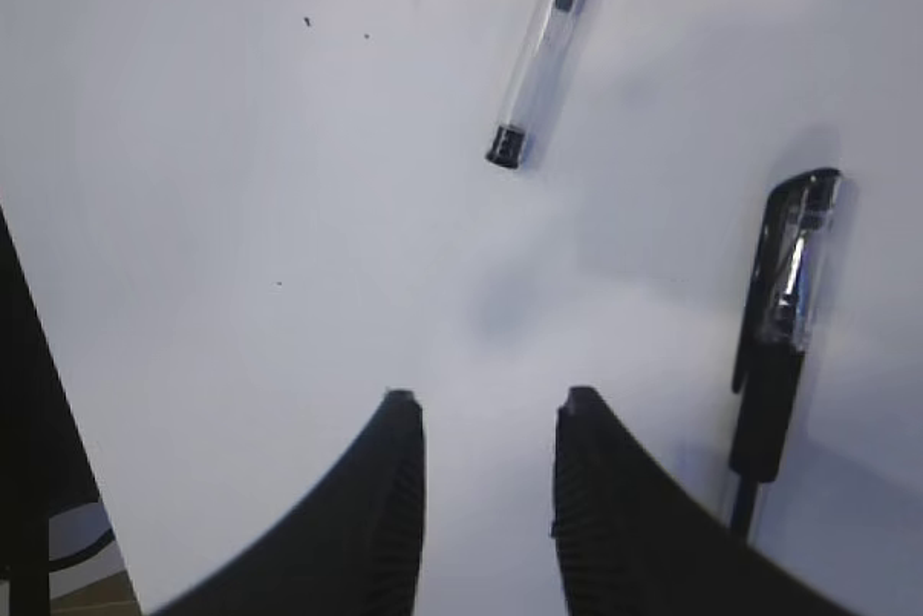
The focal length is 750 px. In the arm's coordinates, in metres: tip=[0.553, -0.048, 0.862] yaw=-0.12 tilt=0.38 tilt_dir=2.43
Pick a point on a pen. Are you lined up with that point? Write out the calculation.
Pen: at (553, 25)
Where the gripper would land: (564, 301)
Gap right in the picture ~ -0.005 m
Gap up in the picture ~ 0.065 m
Picture right, in the arm's axes = (cos(yaw), sin(yaw)) = (cos(-0.12), sin(-0.12)) = (0.993, -0.120)
Picture up, in the arm's axes = (-sin(yaw), cos(yaw)) = (0.120, 0.993)
Move = gap right * picture right + gap up * picture up = -0.005 * (0.993, -0.120) + 0.065 * (0.120, 0.993) = (0.003, 0.065) m
Target = tip + move = (0.553, -0.048) + (0.003, 0.065) = (0.556, 0.017) m
Length of the move = sqrt(0.003**2 + 0.065**2) = 0.065 m
Lined up (within 0.02 m)? 0.065 >= 0.02, so no
